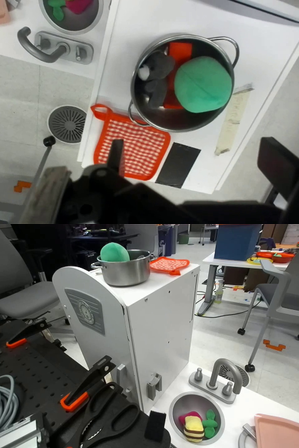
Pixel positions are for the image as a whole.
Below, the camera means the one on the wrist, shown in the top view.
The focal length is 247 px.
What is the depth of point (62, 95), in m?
1.239
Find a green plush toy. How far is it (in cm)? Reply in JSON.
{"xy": [203, 84], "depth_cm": 26.7}
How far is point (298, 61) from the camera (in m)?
1.188
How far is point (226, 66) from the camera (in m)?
0.282
